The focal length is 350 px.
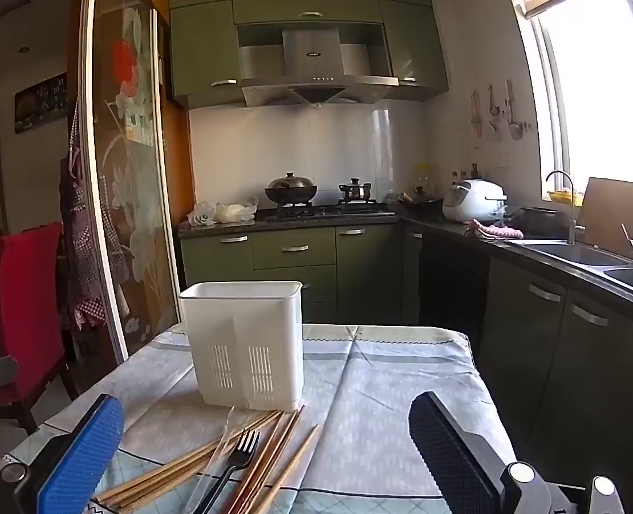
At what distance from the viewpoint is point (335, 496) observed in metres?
0.276

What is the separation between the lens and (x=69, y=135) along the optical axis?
115.7cm

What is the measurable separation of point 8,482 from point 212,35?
2.339 meters

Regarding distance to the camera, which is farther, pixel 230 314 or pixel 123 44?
pixel 123 44

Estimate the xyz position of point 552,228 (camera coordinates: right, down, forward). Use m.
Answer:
(1.045, -0.161, 1.289)

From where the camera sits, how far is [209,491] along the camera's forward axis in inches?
10.90

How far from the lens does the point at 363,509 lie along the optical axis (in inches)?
10.12

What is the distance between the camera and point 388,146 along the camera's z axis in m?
2.462

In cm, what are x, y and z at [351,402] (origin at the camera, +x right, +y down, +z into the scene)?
(4.9, 18.7, 43.1)

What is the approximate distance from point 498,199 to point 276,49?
1764 mm

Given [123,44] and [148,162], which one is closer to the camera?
[123,44]

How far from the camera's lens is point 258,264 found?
1.949 metres

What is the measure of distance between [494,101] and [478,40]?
1.369 ft

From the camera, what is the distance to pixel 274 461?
321 millimetres

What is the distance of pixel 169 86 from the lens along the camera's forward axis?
184.8 centimetres

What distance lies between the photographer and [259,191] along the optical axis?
7.853 feet

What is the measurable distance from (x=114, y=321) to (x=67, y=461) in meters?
1.126

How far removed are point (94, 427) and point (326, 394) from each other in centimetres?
40.5

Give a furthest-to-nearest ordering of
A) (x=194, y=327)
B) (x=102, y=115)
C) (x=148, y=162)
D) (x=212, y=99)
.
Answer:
1. (x=212, y=99)
2. (x=148, y=162)
3. (x=102, y=115)
4. (x=194, y=327)

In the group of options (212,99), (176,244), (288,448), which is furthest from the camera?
(212,99)

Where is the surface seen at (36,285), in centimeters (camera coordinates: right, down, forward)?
(-98.9, 6.9, 95.9)

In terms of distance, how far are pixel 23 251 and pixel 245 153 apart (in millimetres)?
1707

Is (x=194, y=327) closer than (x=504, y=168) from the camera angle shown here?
Yes
